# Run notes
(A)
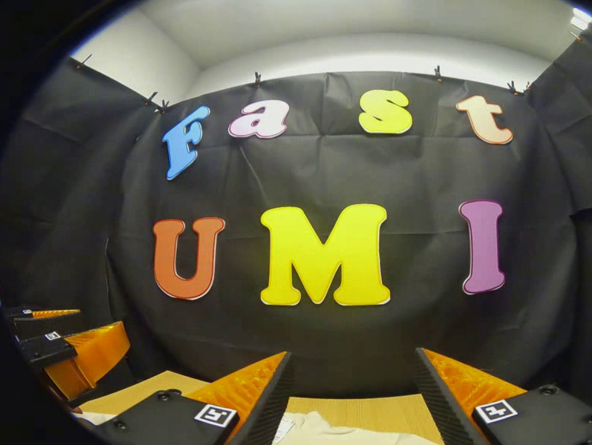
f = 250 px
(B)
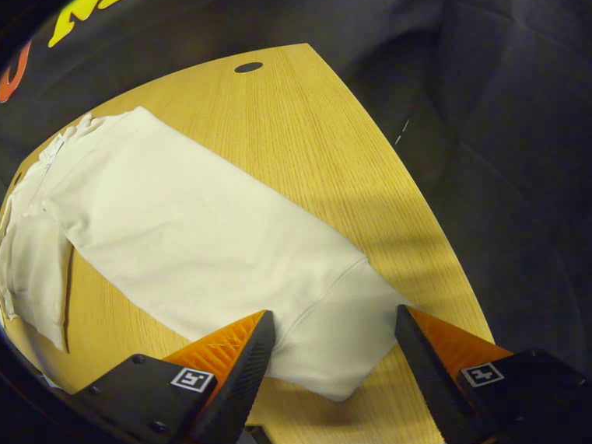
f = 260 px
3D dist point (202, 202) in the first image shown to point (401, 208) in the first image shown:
66 centimetres.
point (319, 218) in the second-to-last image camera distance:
72 centimetres.
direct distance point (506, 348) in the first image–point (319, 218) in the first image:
78 centimetres.
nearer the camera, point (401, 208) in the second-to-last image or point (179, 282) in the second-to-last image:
Point (401, 208) in the second-to-last image.
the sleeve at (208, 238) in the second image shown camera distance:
18 centimetres.
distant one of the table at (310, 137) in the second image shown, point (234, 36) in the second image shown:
Point (234, 36) in the second image shown.
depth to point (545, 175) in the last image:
27 centimetres.
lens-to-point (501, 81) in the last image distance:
28 centimetres.
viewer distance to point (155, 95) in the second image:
41 centimetres.
